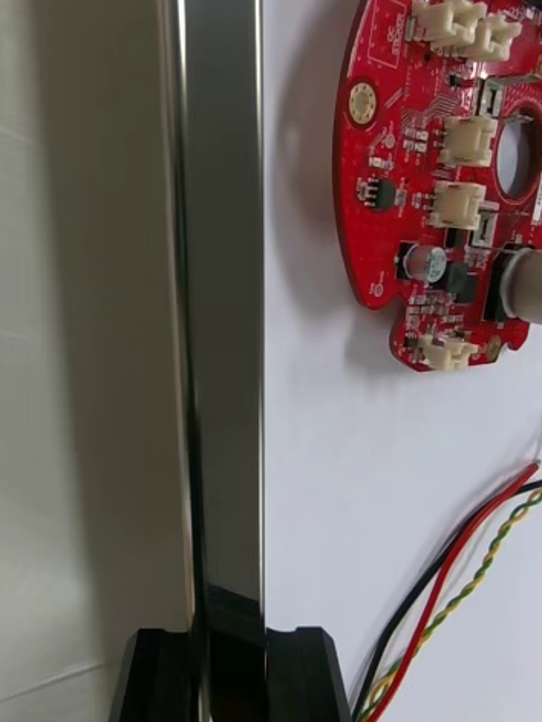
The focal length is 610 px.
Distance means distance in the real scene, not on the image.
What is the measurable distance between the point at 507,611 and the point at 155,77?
18.7cm

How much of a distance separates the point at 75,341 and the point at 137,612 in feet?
0.192

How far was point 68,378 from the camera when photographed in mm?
101

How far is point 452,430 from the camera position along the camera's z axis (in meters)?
0.158

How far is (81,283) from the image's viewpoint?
0.098m

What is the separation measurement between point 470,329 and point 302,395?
0.139 feet

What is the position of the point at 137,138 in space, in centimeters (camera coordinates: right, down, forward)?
(-2.3, -3.8, 10.0)

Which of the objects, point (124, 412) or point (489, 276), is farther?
point (489, 276)

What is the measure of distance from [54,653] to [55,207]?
0.084 m

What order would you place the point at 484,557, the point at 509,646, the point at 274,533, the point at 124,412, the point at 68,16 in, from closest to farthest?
1. the point at 68,16
2. the point at 124,412
3. the point at 274,533
4. the point at 484,557
5. the point at 509,646

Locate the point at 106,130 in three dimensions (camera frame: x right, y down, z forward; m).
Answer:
(-0.027, -0.038, 0.097)

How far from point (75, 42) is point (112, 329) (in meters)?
0.046

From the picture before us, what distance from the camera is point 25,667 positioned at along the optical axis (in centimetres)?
11.1

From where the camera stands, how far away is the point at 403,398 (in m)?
0.145

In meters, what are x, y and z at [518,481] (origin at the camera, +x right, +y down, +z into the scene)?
(0.071, 0.035, 0.179)

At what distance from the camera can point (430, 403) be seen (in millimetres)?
151

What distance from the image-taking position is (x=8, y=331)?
9.3cm

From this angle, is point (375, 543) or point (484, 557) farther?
point (484, 557)

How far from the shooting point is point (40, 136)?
0.088 metres

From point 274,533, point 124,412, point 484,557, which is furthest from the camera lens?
point 484,557

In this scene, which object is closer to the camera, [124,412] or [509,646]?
[124,412]

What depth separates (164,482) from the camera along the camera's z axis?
11.6cm

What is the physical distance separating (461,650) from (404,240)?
0.135 metres
